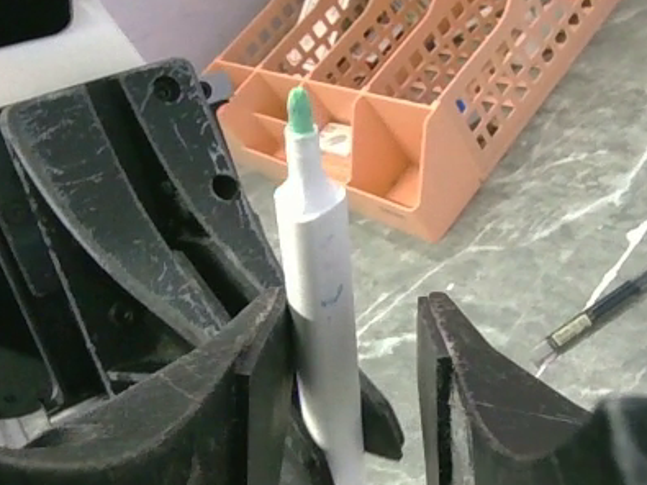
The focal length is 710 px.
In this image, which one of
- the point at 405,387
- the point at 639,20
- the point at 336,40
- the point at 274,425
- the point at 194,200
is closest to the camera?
the point at 274,425

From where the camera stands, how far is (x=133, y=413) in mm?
88

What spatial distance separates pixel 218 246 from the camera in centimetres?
18.6

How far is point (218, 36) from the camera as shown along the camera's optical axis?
805mm

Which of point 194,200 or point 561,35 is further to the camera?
point 561,35

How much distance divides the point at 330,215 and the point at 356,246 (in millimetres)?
477

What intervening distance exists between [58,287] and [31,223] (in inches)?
0.74

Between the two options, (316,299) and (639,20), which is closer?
(316,299)

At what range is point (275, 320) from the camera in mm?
128

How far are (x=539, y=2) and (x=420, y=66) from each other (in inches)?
4.76

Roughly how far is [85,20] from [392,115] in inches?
14.59

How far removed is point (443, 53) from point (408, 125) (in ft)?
0.40

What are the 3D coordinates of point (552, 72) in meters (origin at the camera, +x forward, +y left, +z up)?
(0.582, -0.195, 0.143)

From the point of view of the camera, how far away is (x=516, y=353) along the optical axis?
458 millimetres

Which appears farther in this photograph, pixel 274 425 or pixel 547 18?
pixel 547 18

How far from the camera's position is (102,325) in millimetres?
198

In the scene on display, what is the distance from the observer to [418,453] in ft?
1.49

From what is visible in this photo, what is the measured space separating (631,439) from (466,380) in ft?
0.19

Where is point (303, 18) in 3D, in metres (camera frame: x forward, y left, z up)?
(0.710, 0.018, 0.224)

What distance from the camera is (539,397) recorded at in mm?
85

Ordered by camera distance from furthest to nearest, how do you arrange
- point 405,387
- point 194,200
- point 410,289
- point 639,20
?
1. point 639,20
2. point 410,289
3. point 405,387
4. point 194,200

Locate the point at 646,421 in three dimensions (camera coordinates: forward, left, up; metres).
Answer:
(0.034, -0.016, -0.009)

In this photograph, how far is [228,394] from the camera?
9.5cm
